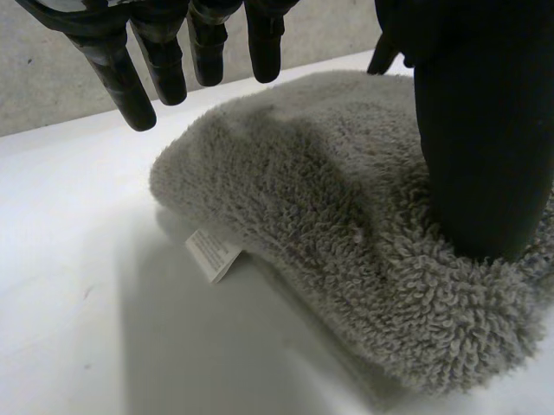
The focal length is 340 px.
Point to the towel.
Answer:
[346, 217]

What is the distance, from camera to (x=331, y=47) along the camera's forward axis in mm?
737

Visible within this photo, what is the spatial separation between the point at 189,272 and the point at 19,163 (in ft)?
1.051

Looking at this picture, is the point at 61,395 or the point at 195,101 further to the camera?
the point at 195,101

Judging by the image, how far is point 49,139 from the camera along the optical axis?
1.652 feet

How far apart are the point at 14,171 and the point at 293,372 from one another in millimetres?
430

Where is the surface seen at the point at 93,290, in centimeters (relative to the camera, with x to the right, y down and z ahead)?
(-15.7, 6.9, 28.7)

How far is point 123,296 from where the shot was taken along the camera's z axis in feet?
0.929

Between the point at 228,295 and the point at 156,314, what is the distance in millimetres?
58

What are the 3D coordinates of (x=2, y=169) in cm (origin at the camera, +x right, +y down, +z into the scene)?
(-35.4, -5.3, 43.2)

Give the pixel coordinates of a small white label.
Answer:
[212,255]

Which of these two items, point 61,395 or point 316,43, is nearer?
point 61,395

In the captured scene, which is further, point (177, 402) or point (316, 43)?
point (316, 43)

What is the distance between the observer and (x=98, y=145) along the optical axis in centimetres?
48.1

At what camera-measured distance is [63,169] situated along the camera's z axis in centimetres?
43.3

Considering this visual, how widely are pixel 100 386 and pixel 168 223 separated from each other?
0.161m

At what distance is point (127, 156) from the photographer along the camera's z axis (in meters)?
0.454

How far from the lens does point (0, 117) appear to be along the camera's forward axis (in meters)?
0.541

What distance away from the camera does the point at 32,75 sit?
21.12 inches
